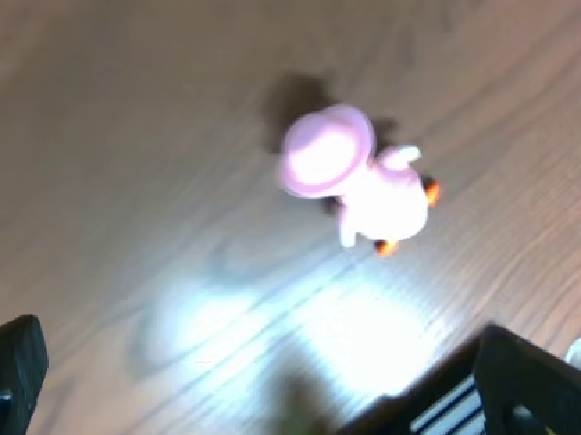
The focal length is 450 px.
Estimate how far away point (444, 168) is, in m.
0.33
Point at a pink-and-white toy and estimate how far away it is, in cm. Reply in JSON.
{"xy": [331, 167], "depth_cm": 26.9}
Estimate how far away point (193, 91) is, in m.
0.30
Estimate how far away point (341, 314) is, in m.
0.35
